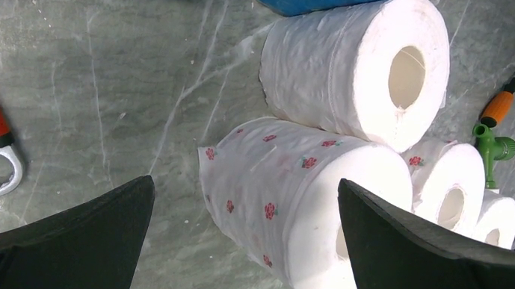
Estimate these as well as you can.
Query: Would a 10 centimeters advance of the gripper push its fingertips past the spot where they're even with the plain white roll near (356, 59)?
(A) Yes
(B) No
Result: (A)
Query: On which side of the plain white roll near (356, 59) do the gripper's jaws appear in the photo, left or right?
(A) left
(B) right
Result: (A)
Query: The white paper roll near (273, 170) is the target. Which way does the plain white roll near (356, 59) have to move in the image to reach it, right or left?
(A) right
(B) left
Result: (B)
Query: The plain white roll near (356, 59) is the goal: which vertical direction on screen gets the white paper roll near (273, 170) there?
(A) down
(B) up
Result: (B)
